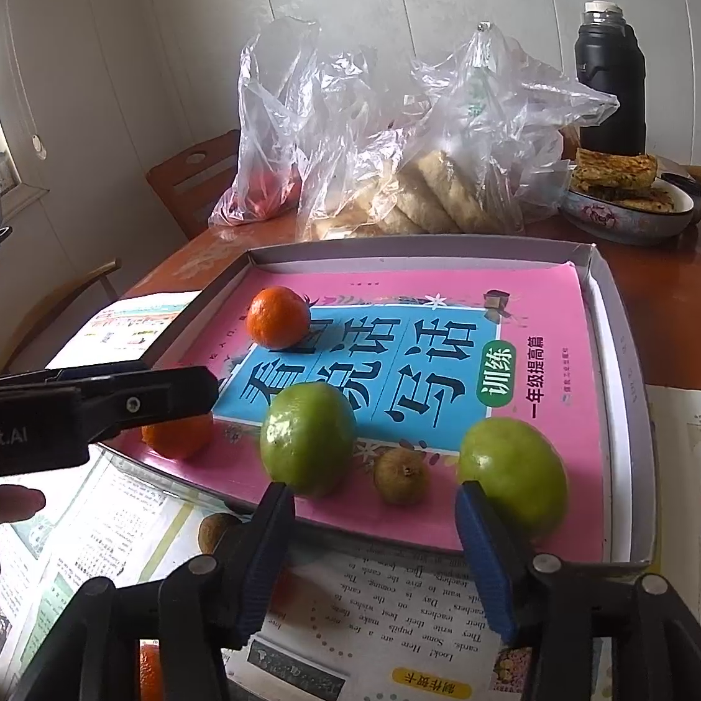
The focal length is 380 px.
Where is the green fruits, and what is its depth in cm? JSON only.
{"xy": [307, 439], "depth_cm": 15.2}
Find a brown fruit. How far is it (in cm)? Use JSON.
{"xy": [399, 476], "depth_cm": 15.0}
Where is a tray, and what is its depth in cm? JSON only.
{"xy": [627, 392], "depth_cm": 15.7}
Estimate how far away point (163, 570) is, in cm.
16.3
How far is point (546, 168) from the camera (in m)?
0.285
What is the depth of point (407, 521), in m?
0.157
